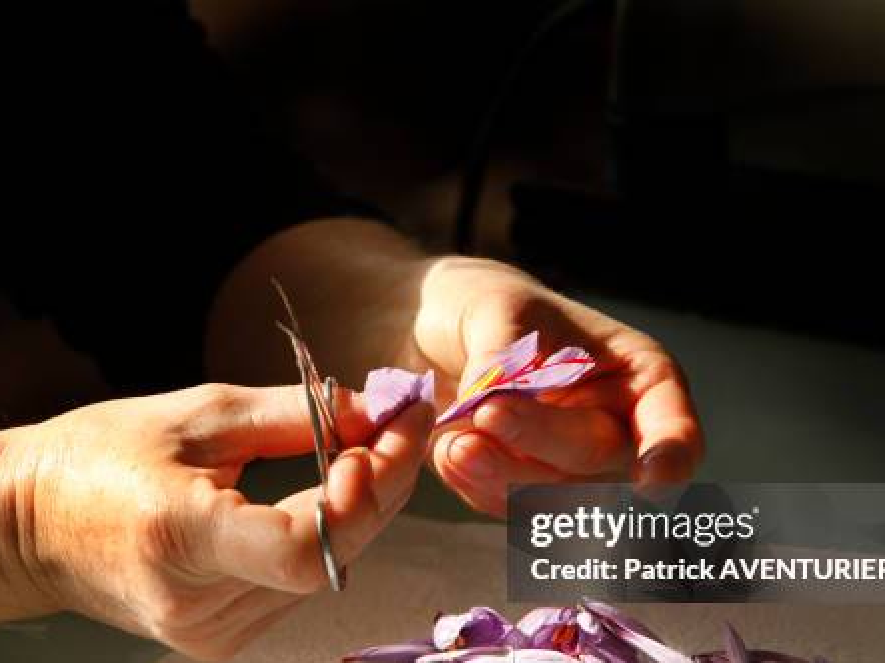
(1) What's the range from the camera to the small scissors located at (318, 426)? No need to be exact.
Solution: 81 cm
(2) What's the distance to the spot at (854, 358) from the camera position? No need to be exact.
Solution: 114 cm
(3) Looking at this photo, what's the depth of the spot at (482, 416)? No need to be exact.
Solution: 86 cm
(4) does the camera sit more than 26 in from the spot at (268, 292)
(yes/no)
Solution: yes
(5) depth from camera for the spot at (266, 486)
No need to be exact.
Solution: 103 cm
